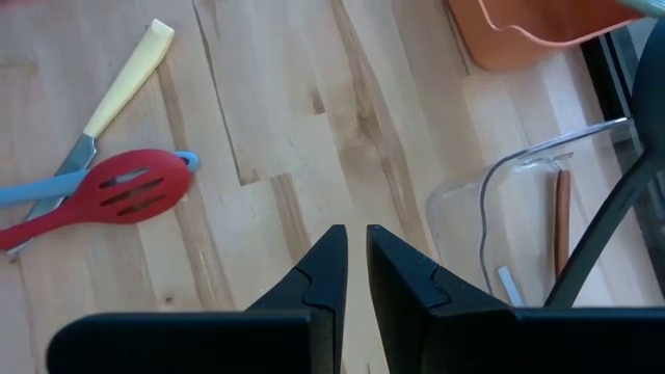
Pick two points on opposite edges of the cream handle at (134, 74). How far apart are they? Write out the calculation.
Actual size ~ 10.8 cm
Endpoints: (94, 137), (166, 26)
Size in pixels = sqrt((166 - 94)**2 + (137 - 26)**2) = 132 px
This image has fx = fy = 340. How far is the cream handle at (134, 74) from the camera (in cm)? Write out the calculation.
Distance from the camera = focal length * actual size / size in pixels = 340 * 10.8 / 132 = 27.8 cm
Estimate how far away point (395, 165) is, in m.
0.305
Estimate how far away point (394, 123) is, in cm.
30.8
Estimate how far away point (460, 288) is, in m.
0.067
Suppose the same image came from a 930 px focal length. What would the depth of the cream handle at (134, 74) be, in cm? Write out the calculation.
Distance from the camera = focal length * actual size / size in pixels = 930 * 10.8 / 132 = 76.1 cm
